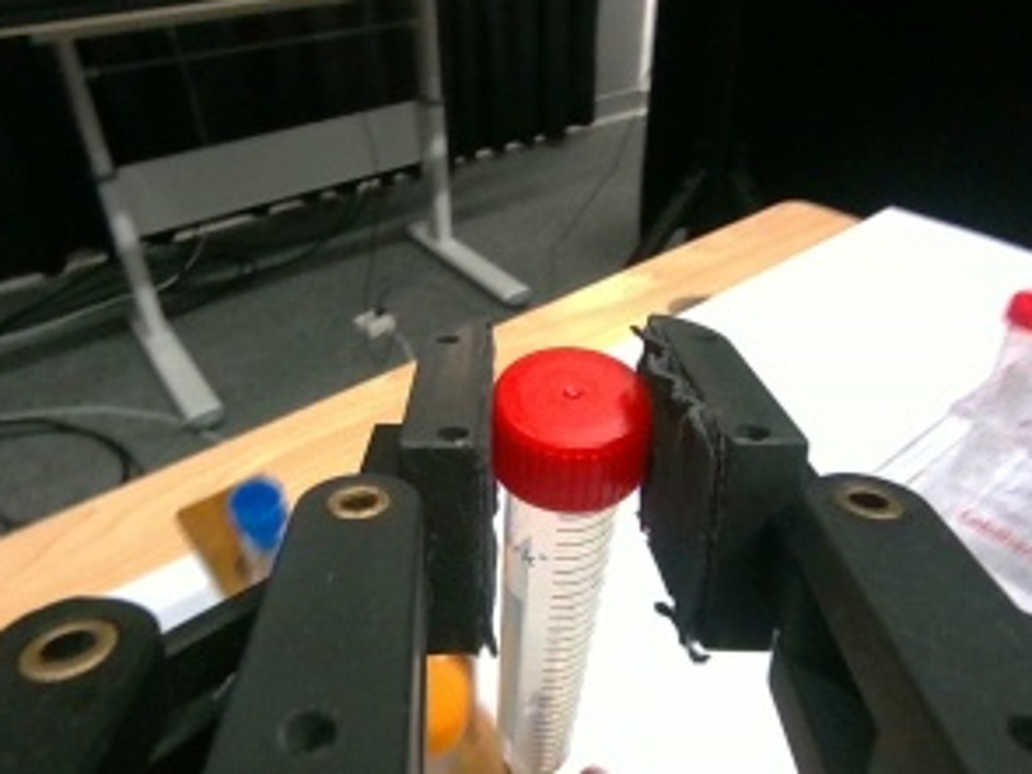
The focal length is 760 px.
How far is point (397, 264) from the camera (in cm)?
199.3
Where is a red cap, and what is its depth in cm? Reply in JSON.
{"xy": [571, 411], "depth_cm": 9.0}
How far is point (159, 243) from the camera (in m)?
2.054
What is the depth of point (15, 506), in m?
1.301
